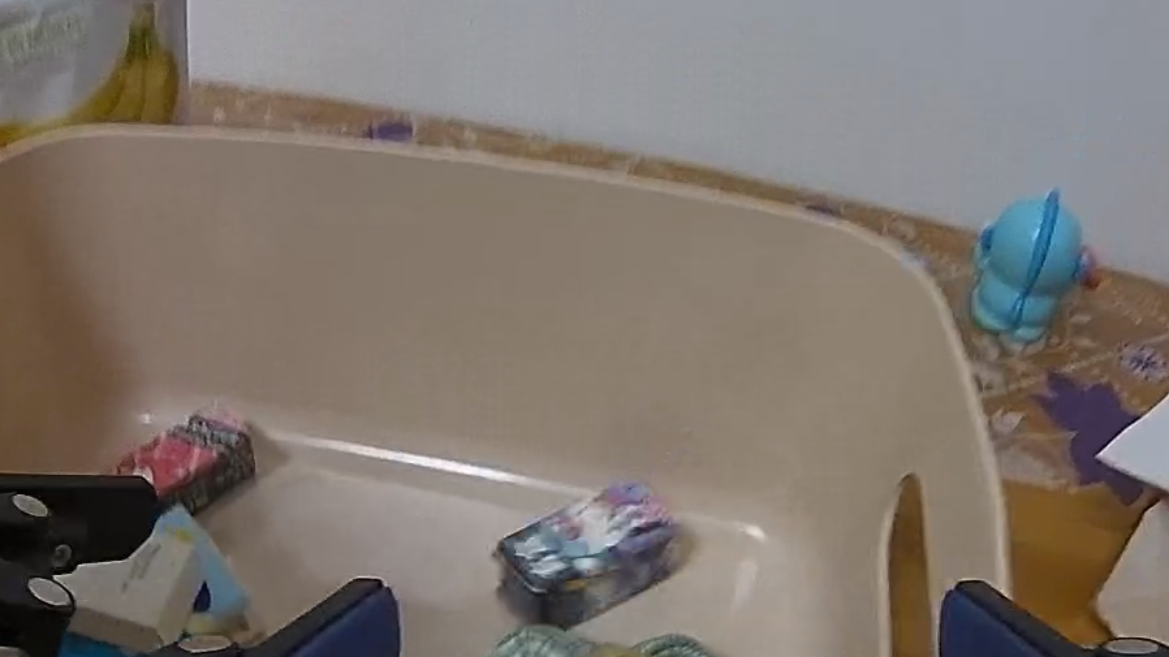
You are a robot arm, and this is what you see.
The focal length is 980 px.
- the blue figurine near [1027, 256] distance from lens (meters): 0.416
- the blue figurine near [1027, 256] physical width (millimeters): 47
